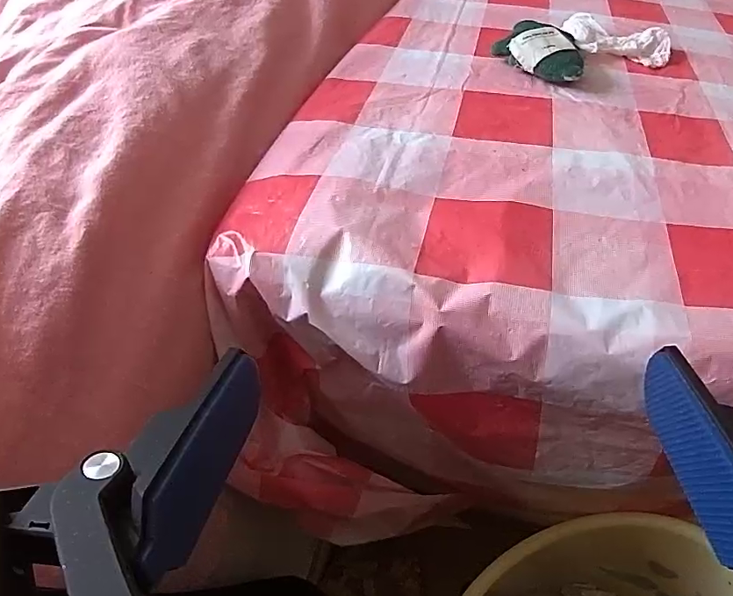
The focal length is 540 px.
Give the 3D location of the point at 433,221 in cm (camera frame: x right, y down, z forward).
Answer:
(2.9, -3.4, 23.7)

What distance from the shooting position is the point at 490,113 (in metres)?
0.30

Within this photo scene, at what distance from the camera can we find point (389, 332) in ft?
0.71

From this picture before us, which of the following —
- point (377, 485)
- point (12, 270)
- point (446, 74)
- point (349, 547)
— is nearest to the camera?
point (12, 270)

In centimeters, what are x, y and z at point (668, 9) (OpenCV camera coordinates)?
(27.8, -26.4, 39.4)

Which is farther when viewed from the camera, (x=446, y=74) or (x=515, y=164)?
(x=446, y=74)

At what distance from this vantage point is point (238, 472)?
27.3cm

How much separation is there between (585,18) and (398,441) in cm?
33.8

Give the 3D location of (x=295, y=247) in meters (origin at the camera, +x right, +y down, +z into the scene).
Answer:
(-0.030, -0.021, 0.229)

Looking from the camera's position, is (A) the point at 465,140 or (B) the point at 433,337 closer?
(B) the point at 433,337

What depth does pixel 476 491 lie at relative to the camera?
0.30 m

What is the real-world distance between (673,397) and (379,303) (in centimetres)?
13.5

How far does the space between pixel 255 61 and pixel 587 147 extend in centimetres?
20.9

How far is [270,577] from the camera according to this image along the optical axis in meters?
0.34

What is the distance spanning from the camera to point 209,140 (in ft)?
0.90

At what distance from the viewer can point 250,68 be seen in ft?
1.02

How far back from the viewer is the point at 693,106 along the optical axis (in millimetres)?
287

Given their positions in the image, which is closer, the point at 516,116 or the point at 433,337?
the point at 433,337

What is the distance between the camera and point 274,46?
32.6 cm

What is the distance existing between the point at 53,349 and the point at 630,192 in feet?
0.89

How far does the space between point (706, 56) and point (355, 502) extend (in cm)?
40.5

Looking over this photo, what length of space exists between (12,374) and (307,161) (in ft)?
0.58

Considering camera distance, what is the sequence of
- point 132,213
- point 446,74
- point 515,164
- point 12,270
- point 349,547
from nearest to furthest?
1. point 12,270
2. point 132,213
3. point 515,164
4. point 446,74
5. point 349,547
